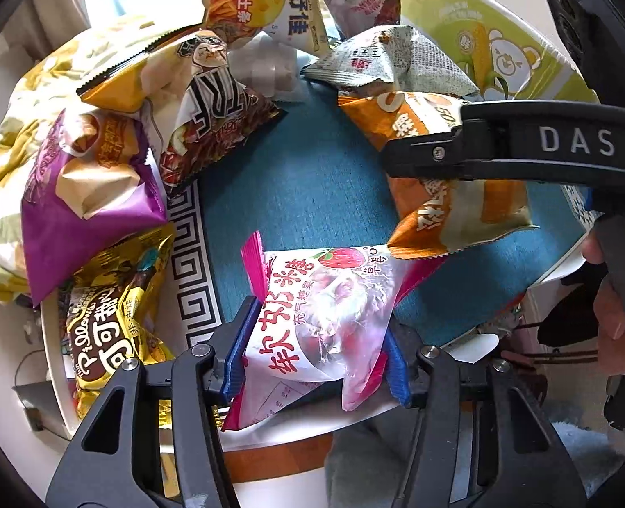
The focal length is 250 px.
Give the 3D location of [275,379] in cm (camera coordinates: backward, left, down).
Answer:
(-9.1, 1.5, 5.0)

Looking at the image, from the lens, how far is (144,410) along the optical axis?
54 mm

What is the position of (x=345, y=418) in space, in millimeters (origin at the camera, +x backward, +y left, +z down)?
(-99, -15, 78)

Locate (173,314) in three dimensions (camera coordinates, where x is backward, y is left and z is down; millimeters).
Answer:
(-133, 84, 37)

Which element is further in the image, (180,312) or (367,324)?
(180,312)

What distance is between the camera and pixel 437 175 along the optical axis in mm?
82

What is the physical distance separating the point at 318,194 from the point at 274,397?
12.2 cm

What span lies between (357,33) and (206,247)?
23.7 centimetres

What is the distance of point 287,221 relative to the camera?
15.5cm

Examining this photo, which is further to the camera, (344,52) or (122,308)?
(344,52)

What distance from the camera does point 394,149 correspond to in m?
0.095

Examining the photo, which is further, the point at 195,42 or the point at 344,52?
the point at 344,52

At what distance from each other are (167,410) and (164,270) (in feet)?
0.291

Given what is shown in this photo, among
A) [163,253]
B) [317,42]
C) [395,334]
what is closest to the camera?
[395,334]

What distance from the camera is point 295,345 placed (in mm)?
86

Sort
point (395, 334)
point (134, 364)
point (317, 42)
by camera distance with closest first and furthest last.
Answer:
point (134, 364)
point (395, 334)
point (317, 42)

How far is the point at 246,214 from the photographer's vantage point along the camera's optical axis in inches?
6.08

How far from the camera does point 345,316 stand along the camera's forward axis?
0.301 feet

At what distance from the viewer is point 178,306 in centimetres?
13.5

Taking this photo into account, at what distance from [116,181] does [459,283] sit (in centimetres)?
21.5

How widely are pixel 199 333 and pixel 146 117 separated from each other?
14.0 centimetres

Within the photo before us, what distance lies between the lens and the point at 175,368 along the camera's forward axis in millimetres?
66

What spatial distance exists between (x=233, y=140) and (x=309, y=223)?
0.247 feet
